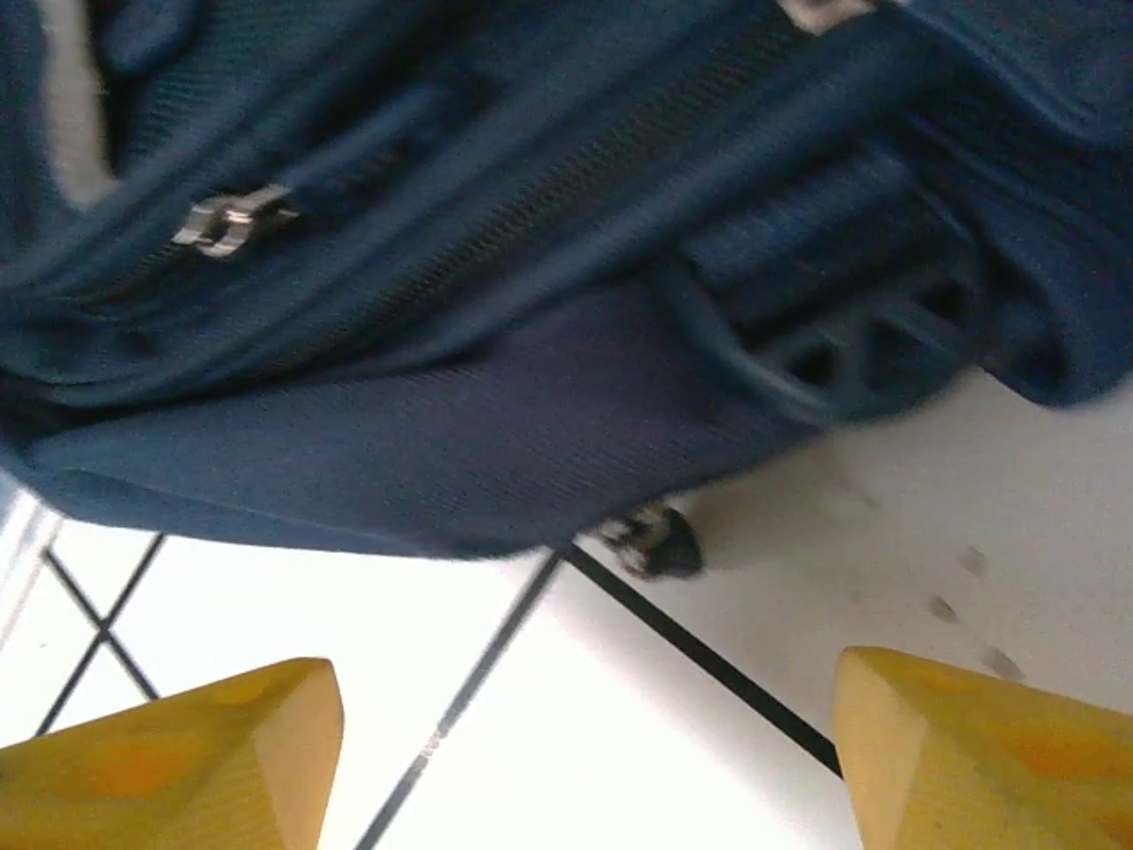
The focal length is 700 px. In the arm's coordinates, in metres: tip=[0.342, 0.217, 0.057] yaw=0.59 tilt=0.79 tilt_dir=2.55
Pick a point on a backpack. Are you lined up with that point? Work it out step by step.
Backpack: at (454, 278)
Where the gripper would land if lowered vertically: (664, 665)
Gap right in the picture ≈ -0.013 m
Gap up in the picture ≈ 0.056 m
Picture right, in the arm's axes = (cos(yaw), sin(yaw)) = (cos(0.59), sin(0.59)) = (0.831, 0.556)
Picture up, in the arm's axes = (-sin(yaw), cos(yaw)) = (-0.556, 0.831)
Move = gap right · picture right + gap up · picture up = -0.013 · (0.831, 0.556) + 0.056 · (-0.556, 0.831) = (-0.042, 0.039) m
Target = tip + move = (0.342, 0.217) + (-0.042, 0.039) = (0.300, 0.256) m
Length of the move = √((-0.042)² + 0.039²) = 0.057 m
Lined up (within 0.02 m)? 0.057 ≥ 0.02, so no
